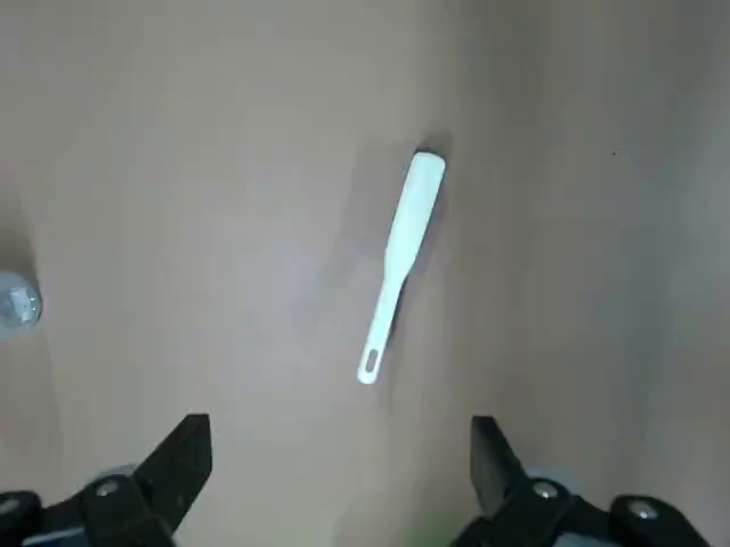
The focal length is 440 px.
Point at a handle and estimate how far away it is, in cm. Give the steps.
Location: (368, 369)
Opposite edges: (364, 383), (393, 284)
Span in the image = sqrt((393 - 364)^2 + (383 - 284)^2) = 103 px
Actual span ≈ 12.2 cm
Depth = focal length * actual span / span in the image = 440 * 12.2 / 103 = 52.1 cm
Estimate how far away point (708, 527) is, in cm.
64.2
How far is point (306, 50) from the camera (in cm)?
52.3
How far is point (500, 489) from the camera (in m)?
0.109
